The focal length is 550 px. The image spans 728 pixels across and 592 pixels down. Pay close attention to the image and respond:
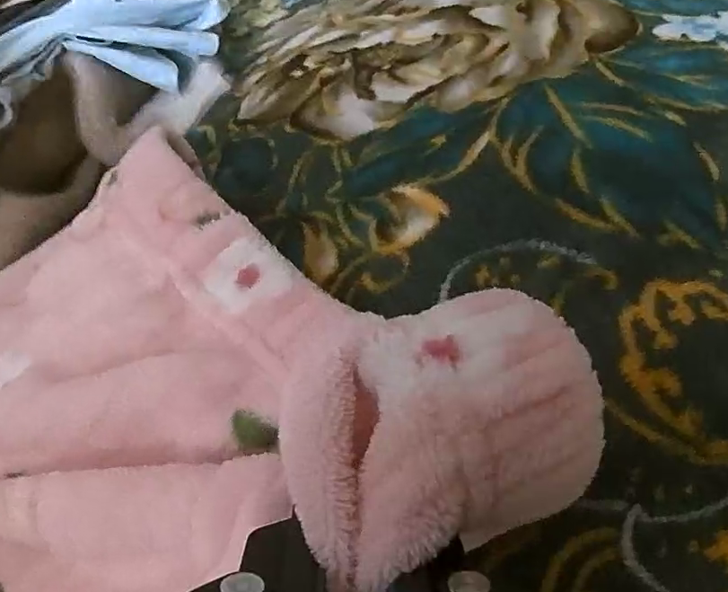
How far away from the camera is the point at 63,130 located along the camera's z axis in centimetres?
31.7

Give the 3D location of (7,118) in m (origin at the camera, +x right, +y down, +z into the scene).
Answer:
(-0.218, -0.115, 0.277)

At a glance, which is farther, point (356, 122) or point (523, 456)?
point (356, 122)

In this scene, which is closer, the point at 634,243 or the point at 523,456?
the point at 523,456

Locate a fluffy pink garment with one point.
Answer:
(78, 440)

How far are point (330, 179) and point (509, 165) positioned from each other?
0.079 meters

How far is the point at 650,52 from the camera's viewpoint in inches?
7.91

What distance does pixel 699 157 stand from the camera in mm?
163

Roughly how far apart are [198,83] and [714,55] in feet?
0.961

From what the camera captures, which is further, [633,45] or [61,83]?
[61,83]

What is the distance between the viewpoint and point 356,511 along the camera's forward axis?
91mm

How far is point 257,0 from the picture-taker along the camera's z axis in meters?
0.411

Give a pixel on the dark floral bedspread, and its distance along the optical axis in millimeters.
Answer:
(662, 153), 170 millimeters

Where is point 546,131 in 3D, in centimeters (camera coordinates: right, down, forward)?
(7.0, -6.4, 19.8)

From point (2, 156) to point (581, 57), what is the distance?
1.086 ft

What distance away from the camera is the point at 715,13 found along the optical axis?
0.198 metres

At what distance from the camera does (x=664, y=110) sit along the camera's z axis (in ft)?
0.591

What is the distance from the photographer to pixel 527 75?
222 millimetres

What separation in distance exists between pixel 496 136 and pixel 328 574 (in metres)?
0.174
